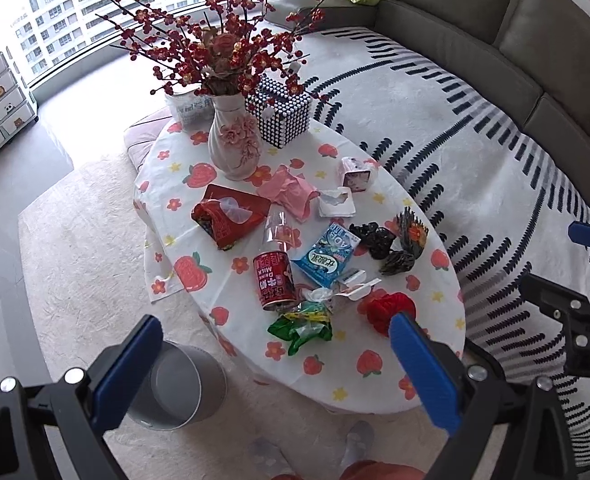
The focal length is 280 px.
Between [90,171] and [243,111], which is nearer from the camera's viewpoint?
[243,111]

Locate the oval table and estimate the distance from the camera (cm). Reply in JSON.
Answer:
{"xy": [365, 390], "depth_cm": 43.2}

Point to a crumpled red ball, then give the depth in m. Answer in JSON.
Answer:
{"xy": [389, 309], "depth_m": 0.443}

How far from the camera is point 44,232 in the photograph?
0.932m

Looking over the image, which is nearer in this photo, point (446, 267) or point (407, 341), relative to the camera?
point (407, 341)

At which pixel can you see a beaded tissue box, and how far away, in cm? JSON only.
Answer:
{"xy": [281, 113], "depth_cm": 58.5}

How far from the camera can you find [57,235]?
3.072 feet

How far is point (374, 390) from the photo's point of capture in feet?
1.416

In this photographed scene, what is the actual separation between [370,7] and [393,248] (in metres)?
1.307

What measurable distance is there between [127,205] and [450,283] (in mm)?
1188

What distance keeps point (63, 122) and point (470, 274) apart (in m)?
2.438

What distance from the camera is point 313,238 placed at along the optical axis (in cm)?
56.4

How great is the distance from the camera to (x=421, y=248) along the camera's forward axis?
539 millimetres

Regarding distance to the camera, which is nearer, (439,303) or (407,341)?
(407,341)

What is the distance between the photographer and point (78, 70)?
1578 millimetres

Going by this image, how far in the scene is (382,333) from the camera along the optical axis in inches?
18.35

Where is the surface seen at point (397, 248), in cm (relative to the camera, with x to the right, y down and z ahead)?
(22.0, 1.8, 56.6)

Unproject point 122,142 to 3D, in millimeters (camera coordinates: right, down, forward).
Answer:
(-909, -519, 1207)

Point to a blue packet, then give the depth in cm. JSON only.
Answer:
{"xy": [327, 258], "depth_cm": 50.1}

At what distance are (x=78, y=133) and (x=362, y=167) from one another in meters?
1.760

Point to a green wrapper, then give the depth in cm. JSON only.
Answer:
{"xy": [301, 327], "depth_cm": 42.2}

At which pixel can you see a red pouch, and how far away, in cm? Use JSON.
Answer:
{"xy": [228, 213], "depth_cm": 51.0}

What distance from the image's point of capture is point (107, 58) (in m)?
1.716
